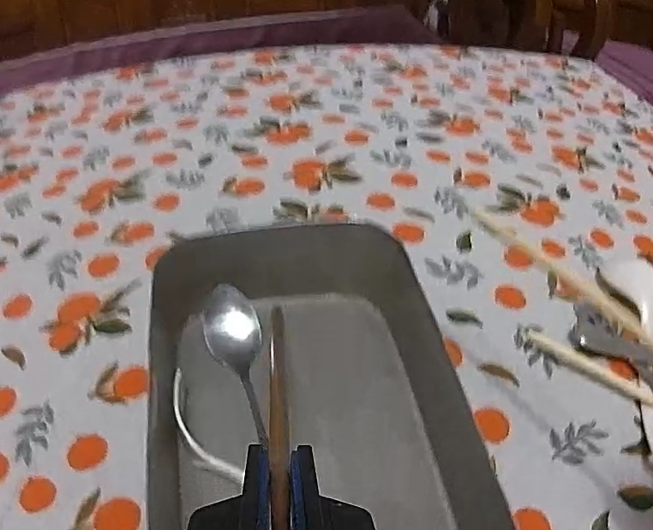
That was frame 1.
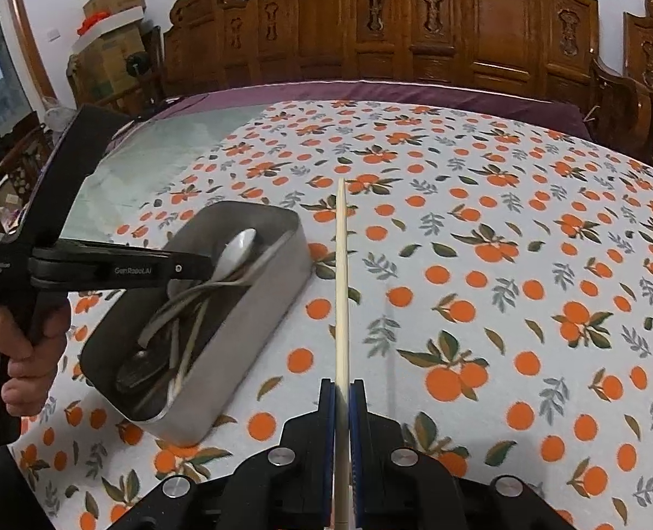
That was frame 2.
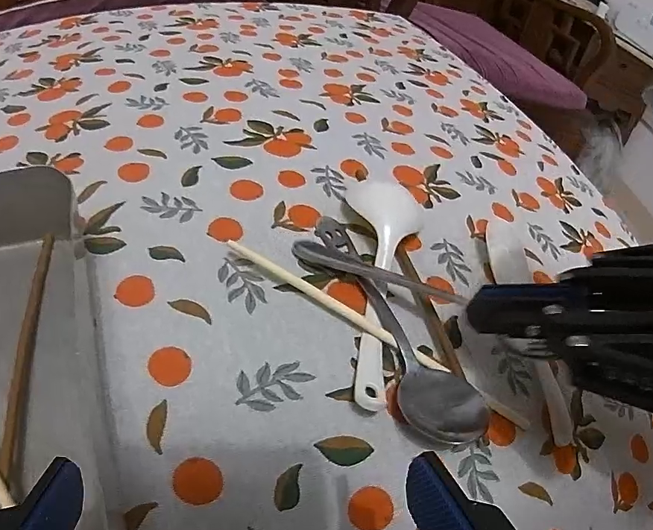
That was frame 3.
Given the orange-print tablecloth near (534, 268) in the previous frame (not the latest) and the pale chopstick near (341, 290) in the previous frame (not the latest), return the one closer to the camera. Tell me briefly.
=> The pale chopstick is closest.
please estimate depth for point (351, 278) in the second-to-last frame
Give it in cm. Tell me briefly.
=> Depth: 29.4 cm.
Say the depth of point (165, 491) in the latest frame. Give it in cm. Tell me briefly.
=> I'd estimate 16.4 cm.
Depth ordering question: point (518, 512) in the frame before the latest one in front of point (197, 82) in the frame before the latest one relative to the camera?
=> Yes.
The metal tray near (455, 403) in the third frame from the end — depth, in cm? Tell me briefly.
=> 21.1 cm.
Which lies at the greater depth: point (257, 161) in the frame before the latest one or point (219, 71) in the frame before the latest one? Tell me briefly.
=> Point (219, 71) in the frame before the latest one lies farther out.
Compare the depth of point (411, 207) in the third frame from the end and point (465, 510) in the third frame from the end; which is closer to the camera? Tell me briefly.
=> Going with point (465, 510) in the third frame from the end.
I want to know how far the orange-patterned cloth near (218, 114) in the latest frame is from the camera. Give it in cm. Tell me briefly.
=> Estimated at 35.6 cm.
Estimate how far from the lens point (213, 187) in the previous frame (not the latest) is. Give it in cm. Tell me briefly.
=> Close to 46.9 cm.
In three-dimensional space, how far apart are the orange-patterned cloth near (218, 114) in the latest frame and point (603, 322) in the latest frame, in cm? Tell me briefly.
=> It comes to 31.3 cm.
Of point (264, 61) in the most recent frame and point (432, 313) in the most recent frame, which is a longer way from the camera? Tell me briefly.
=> Point (264, 61) in the most recent frame, I'd say.
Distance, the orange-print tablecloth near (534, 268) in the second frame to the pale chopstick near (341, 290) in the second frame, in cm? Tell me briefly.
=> Around 22.0 cm, point to point.
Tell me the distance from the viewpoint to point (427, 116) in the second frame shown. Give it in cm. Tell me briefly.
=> Its depth is about 54.1 cm.
